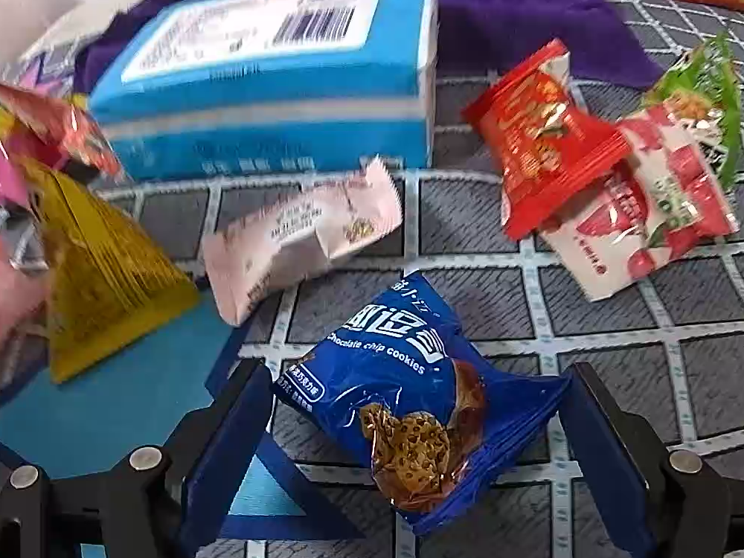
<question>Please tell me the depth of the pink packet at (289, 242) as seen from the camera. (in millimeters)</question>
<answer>140 mm.</answer>
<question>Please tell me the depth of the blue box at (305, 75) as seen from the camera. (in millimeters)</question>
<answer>155 mm.</answer>
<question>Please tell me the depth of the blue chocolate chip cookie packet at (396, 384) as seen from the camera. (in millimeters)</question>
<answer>105 mm.</answer>
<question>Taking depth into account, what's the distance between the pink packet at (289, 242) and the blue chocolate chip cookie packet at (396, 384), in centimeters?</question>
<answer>6.0 cm.</answer>
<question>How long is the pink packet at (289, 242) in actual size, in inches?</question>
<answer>2.9 in.</answer>
